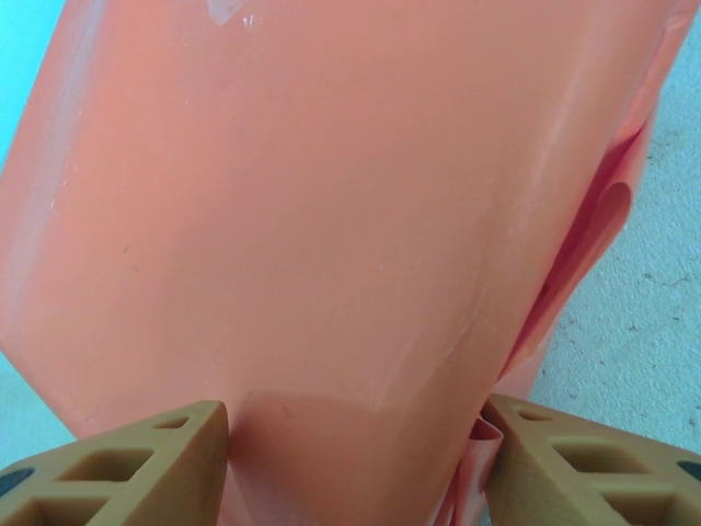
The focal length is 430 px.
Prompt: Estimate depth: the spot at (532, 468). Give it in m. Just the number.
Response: 0.066

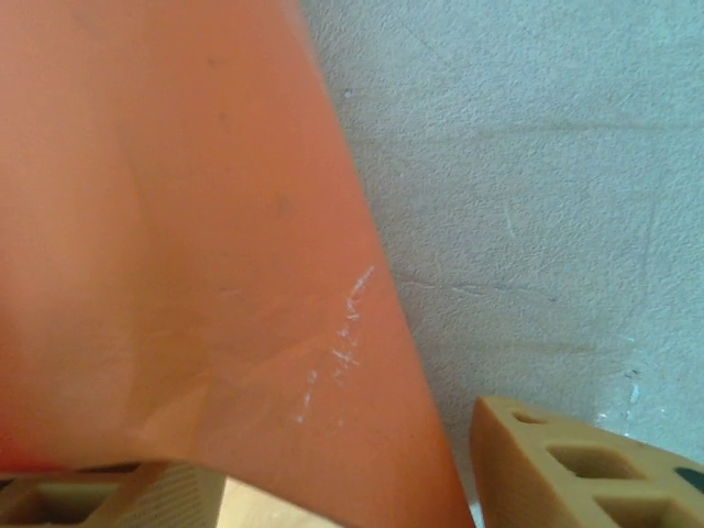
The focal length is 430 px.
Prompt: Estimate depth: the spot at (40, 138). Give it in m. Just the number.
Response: 0.076

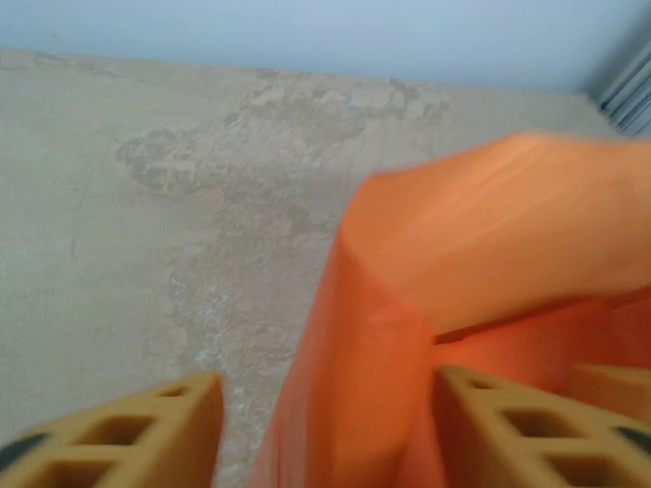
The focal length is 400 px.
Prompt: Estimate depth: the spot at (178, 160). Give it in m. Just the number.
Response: 0.347

